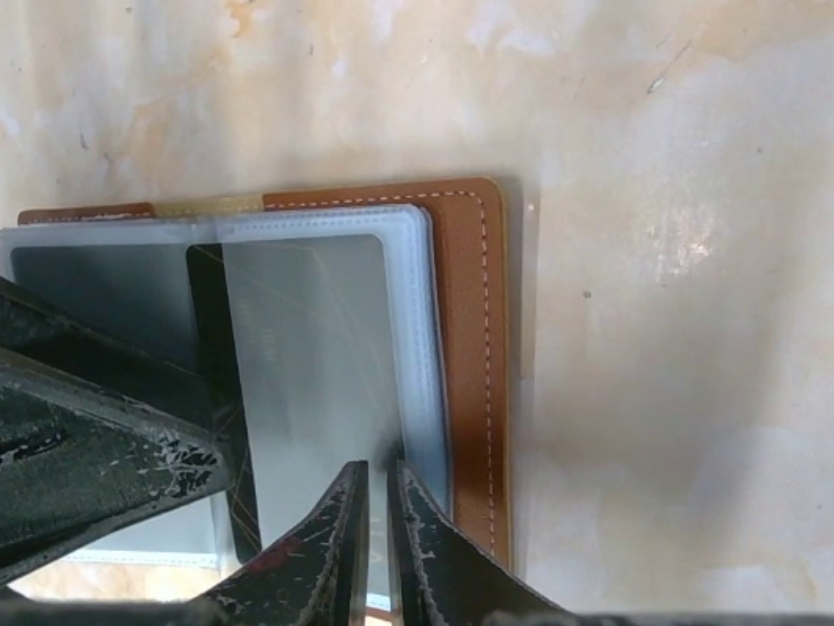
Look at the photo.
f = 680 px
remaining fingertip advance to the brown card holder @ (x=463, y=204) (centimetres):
3.0
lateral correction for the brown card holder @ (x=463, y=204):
right
